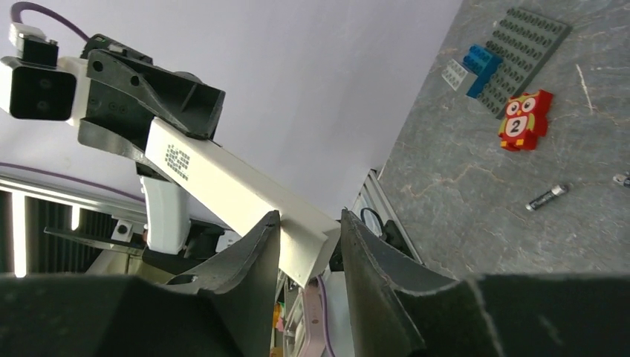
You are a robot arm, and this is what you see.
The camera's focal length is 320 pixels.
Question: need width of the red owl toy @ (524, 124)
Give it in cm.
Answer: Roughly 4.8 cm.

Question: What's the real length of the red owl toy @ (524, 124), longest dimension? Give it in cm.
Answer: Somewhere around 7.0 cm.

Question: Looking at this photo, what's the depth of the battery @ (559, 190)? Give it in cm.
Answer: I'd estimate 33.1 cm.

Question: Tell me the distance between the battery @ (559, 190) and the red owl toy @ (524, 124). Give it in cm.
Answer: About 9.4 cm, straight-line.

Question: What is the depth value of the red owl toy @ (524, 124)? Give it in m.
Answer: About 0.385 m.

